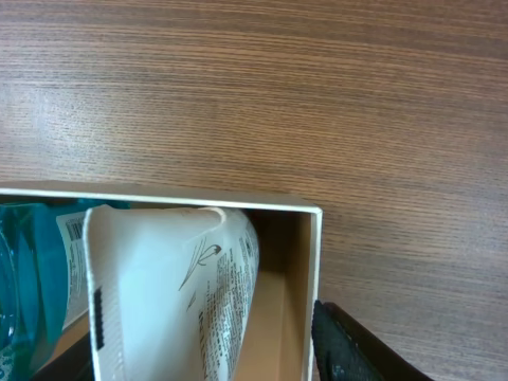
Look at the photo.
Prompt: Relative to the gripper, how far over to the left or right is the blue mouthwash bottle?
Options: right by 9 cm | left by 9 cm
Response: left by 9 cm

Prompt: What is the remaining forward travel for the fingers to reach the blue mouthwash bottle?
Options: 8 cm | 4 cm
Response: 4 cm

